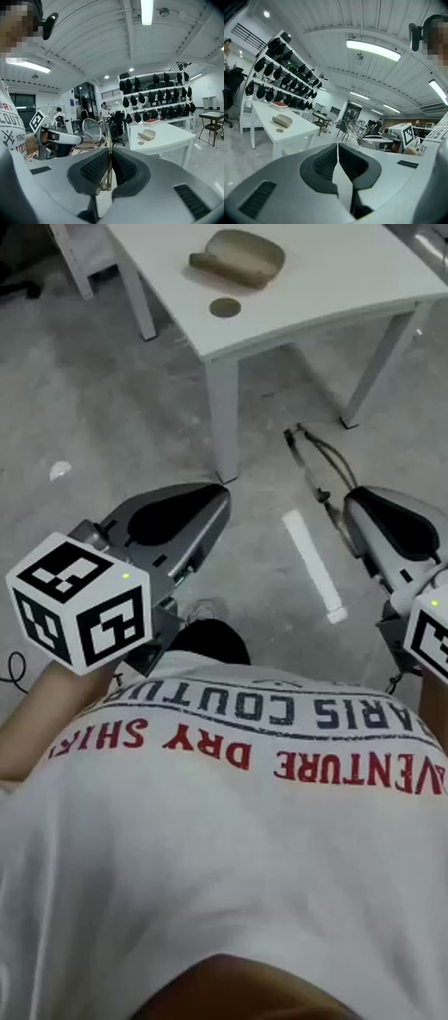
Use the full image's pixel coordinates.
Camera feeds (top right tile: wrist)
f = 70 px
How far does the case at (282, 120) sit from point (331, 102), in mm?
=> 4199 millimeters.
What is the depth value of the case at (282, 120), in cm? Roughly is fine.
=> 44 centimeters.
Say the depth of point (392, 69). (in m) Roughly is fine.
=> 1.41 meters.
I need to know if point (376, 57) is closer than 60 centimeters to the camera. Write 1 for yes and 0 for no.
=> 0
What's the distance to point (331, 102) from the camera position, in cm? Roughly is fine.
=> 457 centimeters.
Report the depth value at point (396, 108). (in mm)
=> 3641 millimeters.
